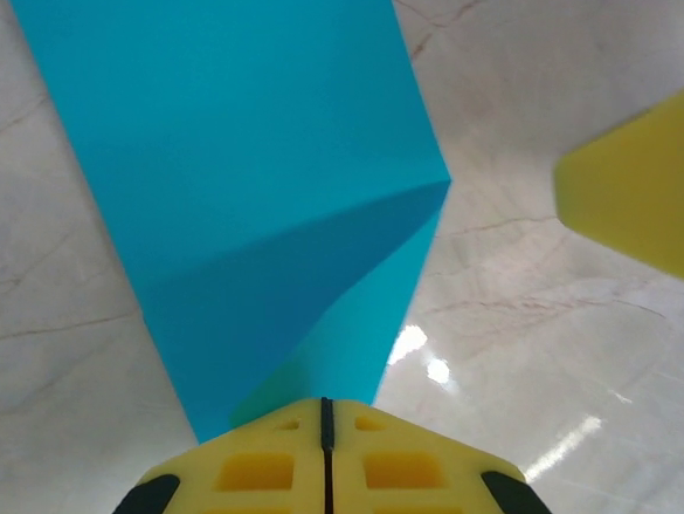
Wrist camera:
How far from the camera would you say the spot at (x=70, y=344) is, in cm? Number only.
10.7
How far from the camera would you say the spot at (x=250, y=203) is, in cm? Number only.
12.2
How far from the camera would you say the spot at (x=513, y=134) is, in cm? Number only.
15.5
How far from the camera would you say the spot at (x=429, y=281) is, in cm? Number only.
14.4
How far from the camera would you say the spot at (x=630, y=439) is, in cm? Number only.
18.1
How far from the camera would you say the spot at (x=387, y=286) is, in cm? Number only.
13.8
